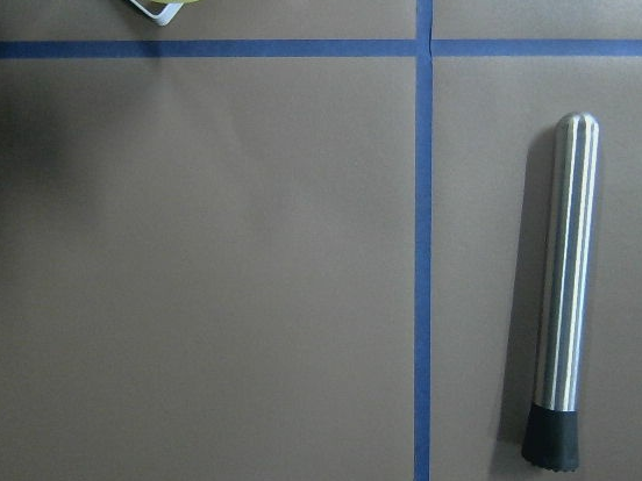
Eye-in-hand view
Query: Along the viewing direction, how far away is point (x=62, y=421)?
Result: About 329 millimeters.
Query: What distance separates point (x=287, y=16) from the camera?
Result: About 318 millimeters.
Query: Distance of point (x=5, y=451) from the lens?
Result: About 329 millimeters.
